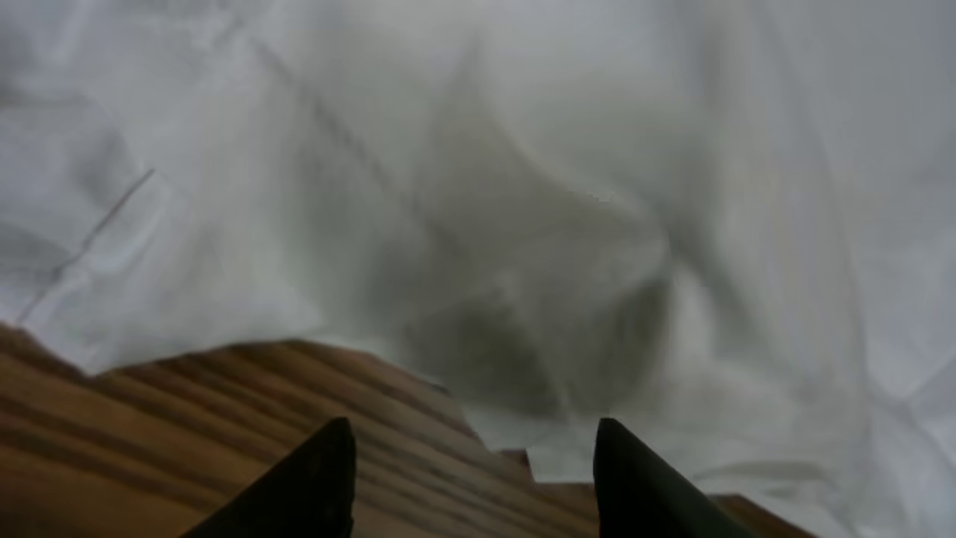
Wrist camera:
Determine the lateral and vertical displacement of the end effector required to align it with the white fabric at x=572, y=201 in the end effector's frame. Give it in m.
Right: 0.020 m; up: 0.040 m

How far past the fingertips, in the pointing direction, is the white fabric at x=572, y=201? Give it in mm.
27 mm

